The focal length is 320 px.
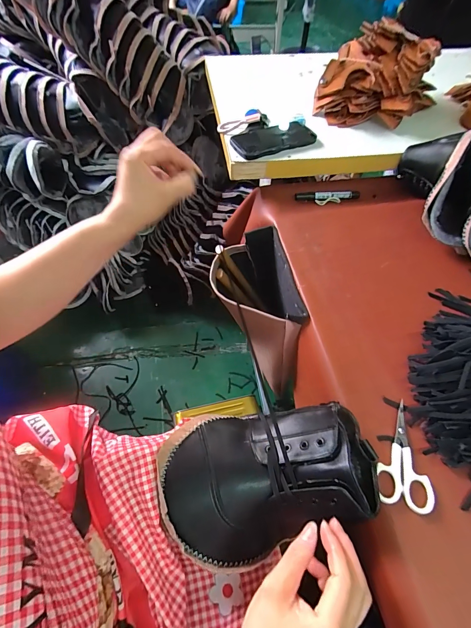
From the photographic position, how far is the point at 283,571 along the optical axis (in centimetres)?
26.7

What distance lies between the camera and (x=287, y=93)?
1.057 meters

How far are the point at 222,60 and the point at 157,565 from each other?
1219mm

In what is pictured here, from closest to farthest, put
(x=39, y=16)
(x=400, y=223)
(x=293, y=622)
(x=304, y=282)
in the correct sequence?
1. (x=293, y=622)
2. (x=304, y=282)
3. (x=400, y=223)
4. (x=39, y=16)

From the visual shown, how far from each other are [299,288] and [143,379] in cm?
81.5

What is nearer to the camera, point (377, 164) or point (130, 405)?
point (377, 164)

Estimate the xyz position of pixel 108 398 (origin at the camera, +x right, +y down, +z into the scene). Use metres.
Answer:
(-0.436, 0.292, 1.091)

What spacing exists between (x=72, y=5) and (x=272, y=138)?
2.138 ft

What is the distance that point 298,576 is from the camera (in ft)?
0.874

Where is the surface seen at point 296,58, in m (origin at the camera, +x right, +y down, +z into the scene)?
(0.182, -0.760, 0.941)

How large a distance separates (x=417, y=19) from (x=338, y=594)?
1633mm

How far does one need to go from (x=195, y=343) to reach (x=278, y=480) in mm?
895

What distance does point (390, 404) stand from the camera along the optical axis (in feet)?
1.291

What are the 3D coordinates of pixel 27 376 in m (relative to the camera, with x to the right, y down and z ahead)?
(-0.811, 0.245, 1.235)

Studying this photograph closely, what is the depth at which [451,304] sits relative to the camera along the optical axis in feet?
1.586

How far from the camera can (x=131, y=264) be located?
123.3 cm

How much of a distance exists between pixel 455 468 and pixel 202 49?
50.41 inches

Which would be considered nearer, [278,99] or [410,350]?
[410,350]

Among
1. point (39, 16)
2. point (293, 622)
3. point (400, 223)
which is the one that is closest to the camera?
point (293, 622)

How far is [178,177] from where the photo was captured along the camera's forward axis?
0.346 meters

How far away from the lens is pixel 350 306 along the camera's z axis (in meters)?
0.482

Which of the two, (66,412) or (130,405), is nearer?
(66,412)

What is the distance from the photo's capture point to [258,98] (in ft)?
3.541
